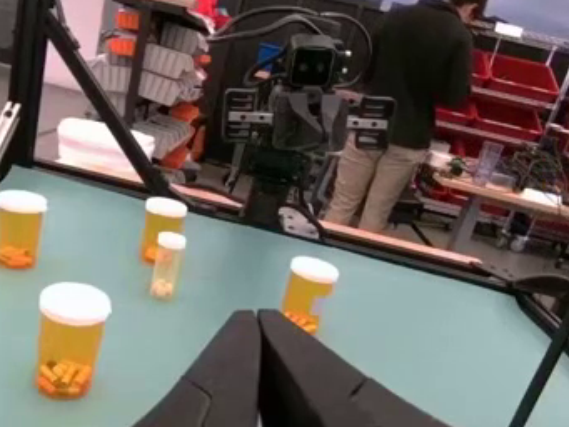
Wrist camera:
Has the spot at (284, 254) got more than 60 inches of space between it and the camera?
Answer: No.
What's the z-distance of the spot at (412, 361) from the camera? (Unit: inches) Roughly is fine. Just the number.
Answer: 21
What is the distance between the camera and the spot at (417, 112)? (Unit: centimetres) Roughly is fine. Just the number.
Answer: 242
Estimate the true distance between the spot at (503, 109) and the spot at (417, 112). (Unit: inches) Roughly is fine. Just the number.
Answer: 90
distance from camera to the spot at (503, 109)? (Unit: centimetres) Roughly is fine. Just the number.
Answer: 442
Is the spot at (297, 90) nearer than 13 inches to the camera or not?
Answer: No.
